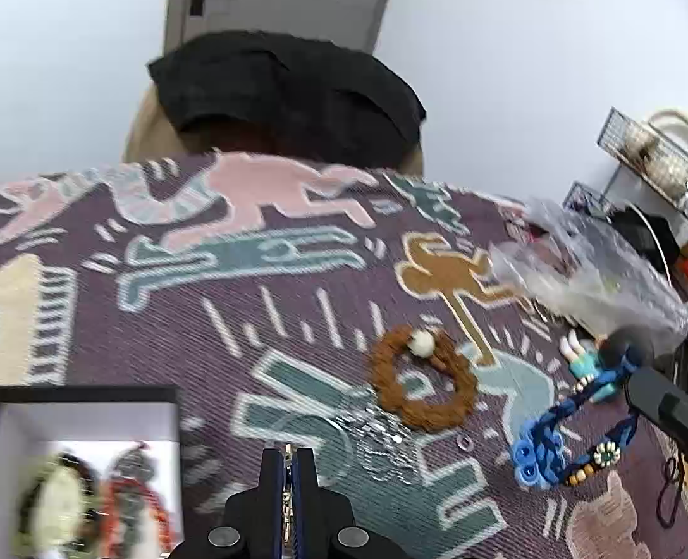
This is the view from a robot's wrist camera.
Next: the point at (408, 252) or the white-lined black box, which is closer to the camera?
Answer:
white-lined black box
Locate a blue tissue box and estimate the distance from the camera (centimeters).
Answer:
Not in view
